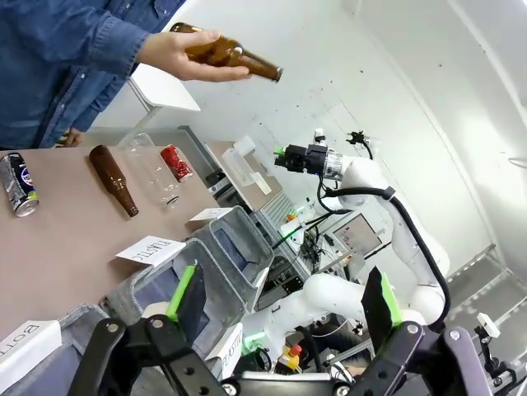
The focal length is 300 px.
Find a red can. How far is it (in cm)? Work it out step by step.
Position in the image: (177, 162)
Endpoints: (165, 146), (185, 176)
Size in pixels = √((185 − 165)² + (176 − 146)²) = 36 px
Physical size ≈ 12.4 cm
Distance from the camera = focal length × physical size ÷ size in pixels = 300 × 12.4 ÷ 36 = 103.3 cm
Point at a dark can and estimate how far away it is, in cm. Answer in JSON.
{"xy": [16, 186], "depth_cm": 39.0}
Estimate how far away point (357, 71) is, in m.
2.953
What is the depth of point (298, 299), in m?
0.937
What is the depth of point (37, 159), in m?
0.502
